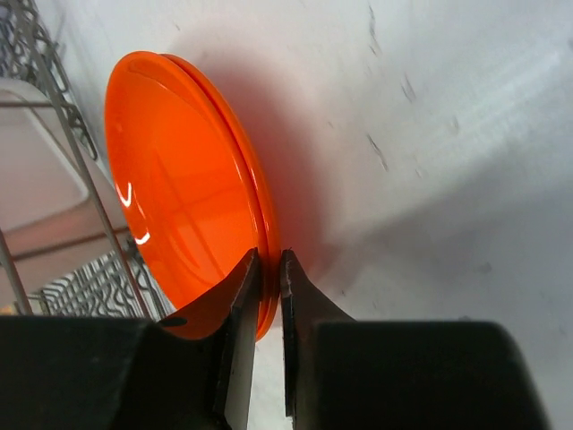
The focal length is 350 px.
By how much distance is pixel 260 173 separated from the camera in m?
0.142

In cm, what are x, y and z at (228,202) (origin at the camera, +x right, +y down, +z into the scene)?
(-3.0, -0.9, 18.3)

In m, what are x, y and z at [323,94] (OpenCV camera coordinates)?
(0.015, -0.051, 0.143)

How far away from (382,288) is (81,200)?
0.206 meters

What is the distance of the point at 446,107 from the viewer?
0.114 metres

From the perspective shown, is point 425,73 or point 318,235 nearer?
point 425,73

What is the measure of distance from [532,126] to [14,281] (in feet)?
0.800

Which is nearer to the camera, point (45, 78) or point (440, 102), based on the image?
point (440, 102)

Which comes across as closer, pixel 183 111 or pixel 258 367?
pixel 183 111

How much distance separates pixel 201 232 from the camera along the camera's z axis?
20.4 centimetres

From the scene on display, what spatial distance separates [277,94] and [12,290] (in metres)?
0.187

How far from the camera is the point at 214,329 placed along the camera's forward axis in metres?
0.065

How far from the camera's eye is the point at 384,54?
0.404 ft

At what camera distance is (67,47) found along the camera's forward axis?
28.5cm

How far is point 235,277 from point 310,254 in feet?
0.213

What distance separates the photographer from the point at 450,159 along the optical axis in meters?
0.117

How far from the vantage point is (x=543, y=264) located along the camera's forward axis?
0.107 metres

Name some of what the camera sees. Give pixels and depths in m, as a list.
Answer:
- white plate [40, 170]: 0.229 m
